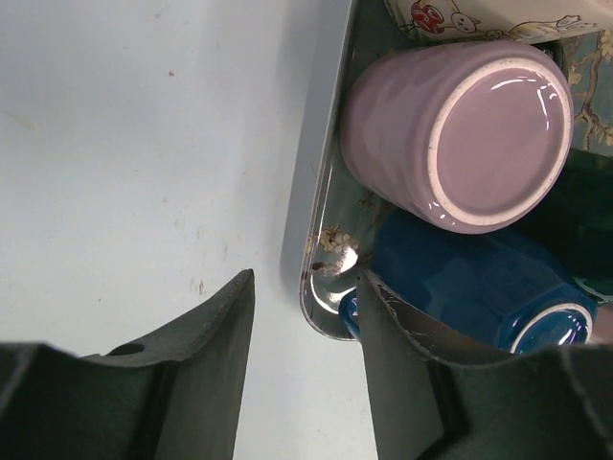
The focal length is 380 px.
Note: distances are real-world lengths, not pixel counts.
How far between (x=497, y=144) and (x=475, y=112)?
0.76 inches

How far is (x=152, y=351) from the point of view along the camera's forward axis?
0.240 ft

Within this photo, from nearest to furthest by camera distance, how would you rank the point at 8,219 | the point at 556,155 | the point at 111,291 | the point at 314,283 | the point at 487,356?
the point at 487,356 < the point at 556,155 < the point at 8,219 < the point at 111,291 < the point at 314,283

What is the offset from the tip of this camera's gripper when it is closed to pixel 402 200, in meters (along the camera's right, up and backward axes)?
(0.046, 0.033, -0.030)

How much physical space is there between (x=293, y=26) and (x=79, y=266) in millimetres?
183

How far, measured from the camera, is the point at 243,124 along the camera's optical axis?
0.214m

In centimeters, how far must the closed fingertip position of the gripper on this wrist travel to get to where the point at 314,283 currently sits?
11.5

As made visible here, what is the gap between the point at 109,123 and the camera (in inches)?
7.71

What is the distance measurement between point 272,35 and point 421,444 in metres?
0.202

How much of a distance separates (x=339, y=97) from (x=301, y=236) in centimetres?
9.0

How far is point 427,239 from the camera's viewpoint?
217mm

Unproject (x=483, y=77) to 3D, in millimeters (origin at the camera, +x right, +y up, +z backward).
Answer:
(68, 61, -145)

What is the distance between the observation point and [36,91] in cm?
18.3

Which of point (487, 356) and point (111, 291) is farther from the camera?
point (111, 291)

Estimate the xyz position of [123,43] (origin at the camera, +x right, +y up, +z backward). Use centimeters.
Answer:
(-9.3, 9.5, -18.5)

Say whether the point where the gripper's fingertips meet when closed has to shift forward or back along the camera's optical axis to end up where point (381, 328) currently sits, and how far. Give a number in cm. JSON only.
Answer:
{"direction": "back", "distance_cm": 5.0}

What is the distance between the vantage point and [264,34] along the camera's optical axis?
20.1cm

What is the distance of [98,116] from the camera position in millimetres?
193

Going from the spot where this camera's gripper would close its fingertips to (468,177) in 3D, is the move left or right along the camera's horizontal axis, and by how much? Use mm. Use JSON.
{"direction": "right", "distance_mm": 71}

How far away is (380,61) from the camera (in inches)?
8.10

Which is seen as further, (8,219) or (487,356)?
(8,219)

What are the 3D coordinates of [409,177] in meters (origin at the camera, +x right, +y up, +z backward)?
(0.043, 0.024, -0.161)

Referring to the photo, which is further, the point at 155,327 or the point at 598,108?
the point at 598,108

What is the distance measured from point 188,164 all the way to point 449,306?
6.39 inches

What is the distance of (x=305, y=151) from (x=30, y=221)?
0.520 feet

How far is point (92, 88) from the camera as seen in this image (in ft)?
0.618

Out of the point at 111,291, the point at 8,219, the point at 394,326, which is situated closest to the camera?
the point at 394,326
